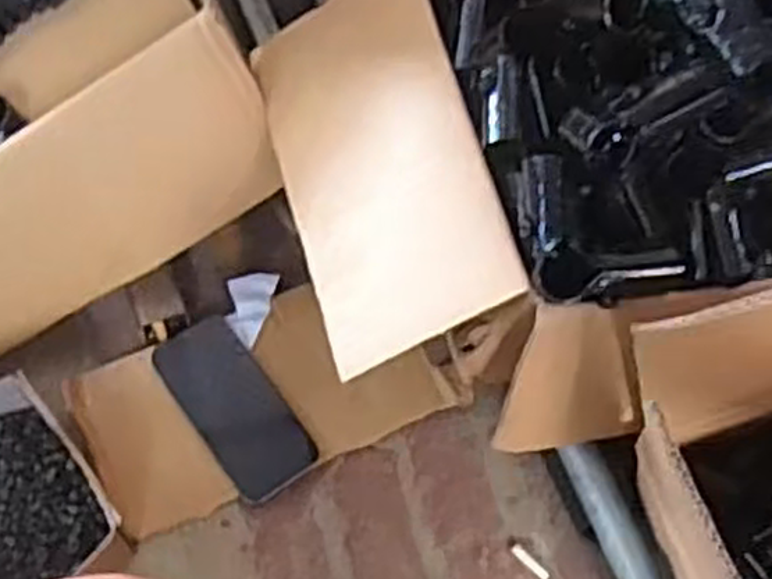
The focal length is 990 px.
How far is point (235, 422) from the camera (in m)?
0.775
